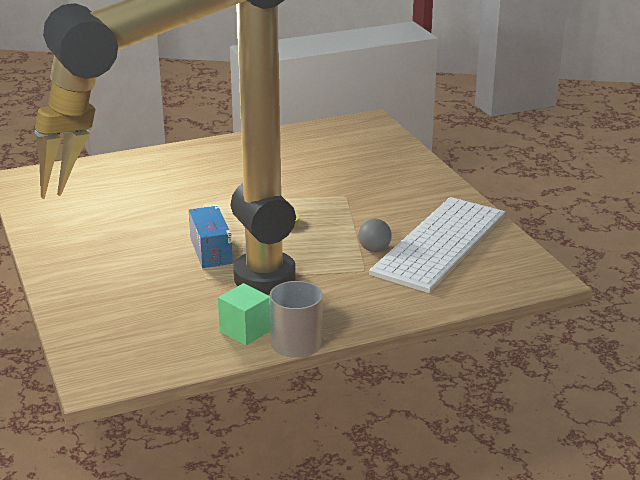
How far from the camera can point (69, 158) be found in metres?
1.826

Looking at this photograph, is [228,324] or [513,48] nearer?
[228,324]

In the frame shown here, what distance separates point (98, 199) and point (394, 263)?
695mm

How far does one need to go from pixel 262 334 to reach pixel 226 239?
0.264 metres

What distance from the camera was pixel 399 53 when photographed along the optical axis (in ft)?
11.364

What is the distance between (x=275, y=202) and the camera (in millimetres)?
2011

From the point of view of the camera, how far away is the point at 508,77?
170.44 inches

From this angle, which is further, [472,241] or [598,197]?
[598,197]

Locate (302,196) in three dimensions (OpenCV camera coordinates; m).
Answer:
(-0.038, -0.095, 2.443)

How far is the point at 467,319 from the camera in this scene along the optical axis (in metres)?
2.022

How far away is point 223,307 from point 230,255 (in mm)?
245

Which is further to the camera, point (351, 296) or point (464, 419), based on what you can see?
point (464, 419)

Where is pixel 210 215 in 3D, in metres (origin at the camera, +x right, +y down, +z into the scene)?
(-0.217, -0.049, 2.221)

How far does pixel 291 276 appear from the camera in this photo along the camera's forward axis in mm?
2103

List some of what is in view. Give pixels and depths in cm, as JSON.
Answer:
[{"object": "mug", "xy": [296, 324], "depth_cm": 188.3}]

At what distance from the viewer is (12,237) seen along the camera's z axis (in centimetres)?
228.5

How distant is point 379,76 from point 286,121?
32.6cm

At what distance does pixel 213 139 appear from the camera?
2707 millimetres
